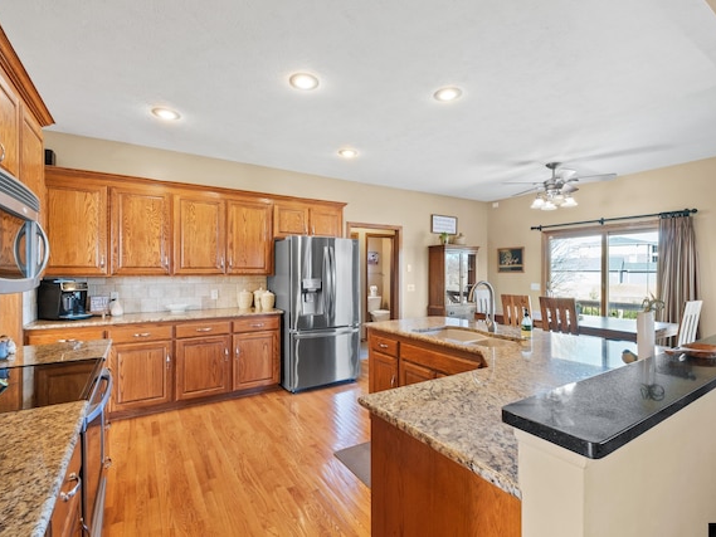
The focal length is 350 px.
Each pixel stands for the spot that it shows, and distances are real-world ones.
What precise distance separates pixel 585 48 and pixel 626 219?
11.4 feet

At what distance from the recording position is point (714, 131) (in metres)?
3.14

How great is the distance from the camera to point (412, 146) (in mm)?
3636

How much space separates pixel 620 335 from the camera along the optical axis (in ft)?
11.0

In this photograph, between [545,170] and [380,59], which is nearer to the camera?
[380,59]

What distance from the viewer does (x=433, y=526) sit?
1.00 meters

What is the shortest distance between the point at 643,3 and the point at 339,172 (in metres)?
3.41

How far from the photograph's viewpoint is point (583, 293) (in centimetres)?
518

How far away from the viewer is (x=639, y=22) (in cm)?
177

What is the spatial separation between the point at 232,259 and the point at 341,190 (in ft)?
6.07

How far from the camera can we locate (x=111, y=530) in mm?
1866

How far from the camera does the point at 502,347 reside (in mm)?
2105

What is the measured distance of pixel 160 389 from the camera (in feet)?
11.0

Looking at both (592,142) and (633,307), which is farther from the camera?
(633,307)

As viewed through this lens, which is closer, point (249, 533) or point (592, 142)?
point (249, 533)

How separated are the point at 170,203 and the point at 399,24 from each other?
2.85m

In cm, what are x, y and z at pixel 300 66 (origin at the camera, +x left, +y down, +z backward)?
(36, -127, -223)

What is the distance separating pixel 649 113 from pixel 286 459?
3.88m

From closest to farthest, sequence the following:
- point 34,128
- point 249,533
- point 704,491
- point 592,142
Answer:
point 704,491 → point 249,533 → point 34,128 → point 592,142

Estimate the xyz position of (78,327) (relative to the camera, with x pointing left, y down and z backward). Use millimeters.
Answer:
(2318, 490, -3006)

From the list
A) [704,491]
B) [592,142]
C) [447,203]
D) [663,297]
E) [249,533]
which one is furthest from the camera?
[447,203]

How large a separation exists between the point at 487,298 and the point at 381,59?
4.57 m

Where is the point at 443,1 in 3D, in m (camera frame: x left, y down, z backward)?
(-0.41, -1.27, -1.68)
